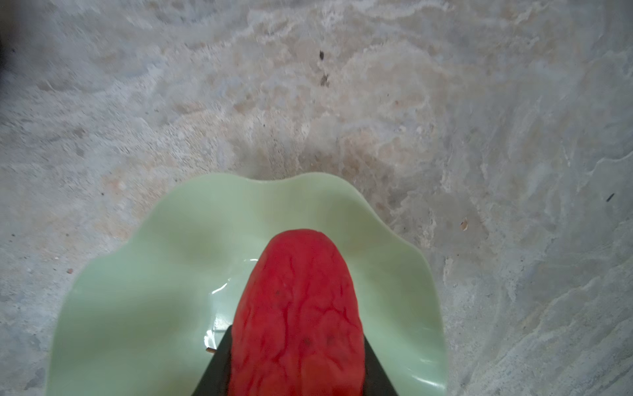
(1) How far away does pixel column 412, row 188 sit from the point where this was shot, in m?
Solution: It's about 0.203 m away.
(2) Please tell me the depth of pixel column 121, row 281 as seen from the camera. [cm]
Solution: That's 11.8 cm.
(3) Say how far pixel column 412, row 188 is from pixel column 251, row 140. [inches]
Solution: My estimate is 5.7 in.
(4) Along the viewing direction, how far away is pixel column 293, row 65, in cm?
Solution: The camera is 18.3 cm from pixel column 293, row 65.
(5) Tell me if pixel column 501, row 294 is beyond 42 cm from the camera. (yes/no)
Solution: No
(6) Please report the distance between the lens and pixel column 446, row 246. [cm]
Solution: Approximately 21.0 cm.
